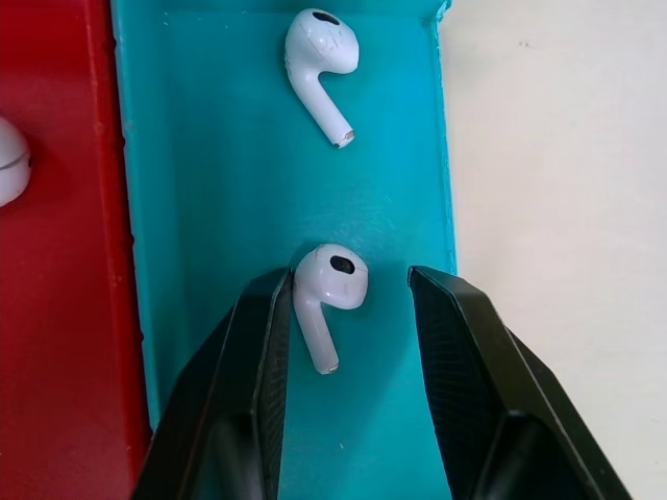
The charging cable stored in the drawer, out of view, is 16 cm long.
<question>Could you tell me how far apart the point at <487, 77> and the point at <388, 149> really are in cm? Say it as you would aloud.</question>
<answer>four centimetres</answer>
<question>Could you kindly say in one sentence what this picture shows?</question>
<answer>The picture shows a dark two-jawed gripper positioned over a teal tray that holds two white earbuds, beside a red tray.</answer>
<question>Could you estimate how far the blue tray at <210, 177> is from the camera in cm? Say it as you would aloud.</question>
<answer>ten centimetres</answer>
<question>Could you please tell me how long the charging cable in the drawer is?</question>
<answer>The charging cable is 16 cm long.</answer>
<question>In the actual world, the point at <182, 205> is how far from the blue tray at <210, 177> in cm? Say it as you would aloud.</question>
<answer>one centimetre</answer>
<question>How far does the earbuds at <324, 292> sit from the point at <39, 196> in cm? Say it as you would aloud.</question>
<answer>seven centimetres</answer>
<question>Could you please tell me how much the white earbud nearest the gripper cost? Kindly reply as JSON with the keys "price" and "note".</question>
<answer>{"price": null, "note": "The price can't be determined from the photo."}</answer>
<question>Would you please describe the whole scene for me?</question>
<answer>Two white earbuds lie in a teal tray, with the dark jaws of a gripper reaching in around the lower one. To the left is a red tray with part of a white object at the edge of the view, and to the right is a pale, plain surface.</answer>
